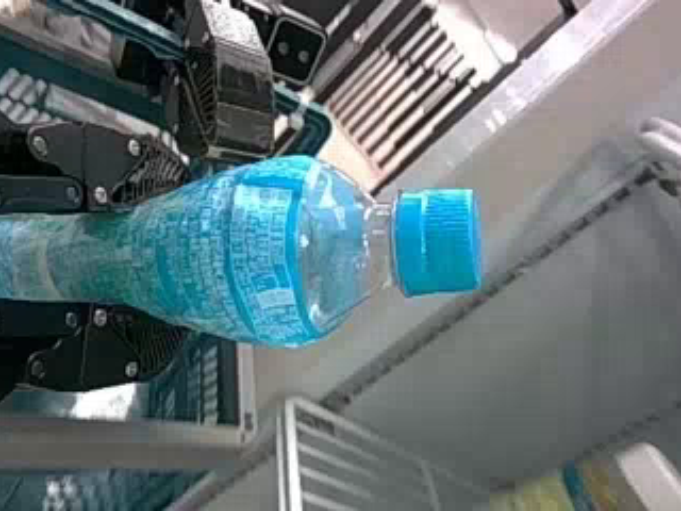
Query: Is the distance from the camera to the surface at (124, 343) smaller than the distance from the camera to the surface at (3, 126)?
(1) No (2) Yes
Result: 1
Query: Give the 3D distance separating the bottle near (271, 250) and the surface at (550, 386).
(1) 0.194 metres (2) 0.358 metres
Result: 2
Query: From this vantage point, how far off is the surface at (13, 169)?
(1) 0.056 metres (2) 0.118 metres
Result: 2
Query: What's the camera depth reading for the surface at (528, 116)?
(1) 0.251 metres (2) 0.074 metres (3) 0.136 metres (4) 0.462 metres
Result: 1
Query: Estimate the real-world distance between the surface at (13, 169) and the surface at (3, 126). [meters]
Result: 0.011 metres
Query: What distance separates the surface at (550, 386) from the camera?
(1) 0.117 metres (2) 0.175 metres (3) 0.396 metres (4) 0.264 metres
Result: 3
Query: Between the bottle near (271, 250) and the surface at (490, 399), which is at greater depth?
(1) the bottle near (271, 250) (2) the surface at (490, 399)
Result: 2
